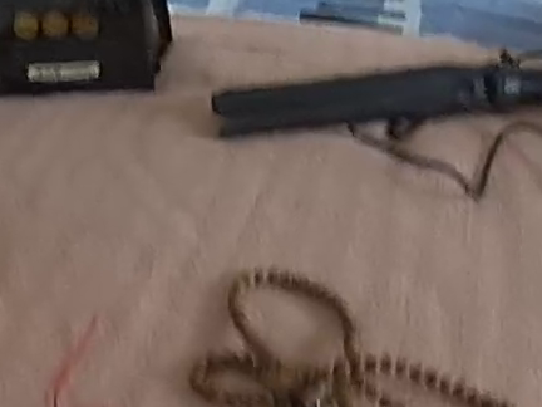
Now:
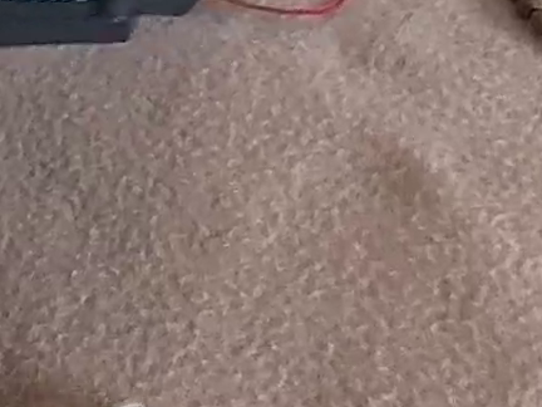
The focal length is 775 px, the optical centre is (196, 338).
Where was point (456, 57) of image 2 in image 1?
out of view
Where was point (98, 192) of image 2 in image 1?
out of view
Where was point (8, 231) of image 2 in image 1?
out of view
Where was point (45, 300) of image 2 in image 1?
out of view
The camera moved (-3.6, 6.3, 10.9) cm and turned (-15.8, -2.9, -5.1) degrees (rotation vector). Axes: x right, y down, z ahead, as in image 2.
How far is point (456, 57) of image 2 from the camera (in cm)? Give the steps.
Match in image 1: out of view, so can't triangulate
Depth ≈ 16.9 cm
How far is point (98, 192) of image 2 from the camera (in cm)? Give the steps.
Match in image 1: out of view, so can't triangulate
Depth ≈ 15.8 cm
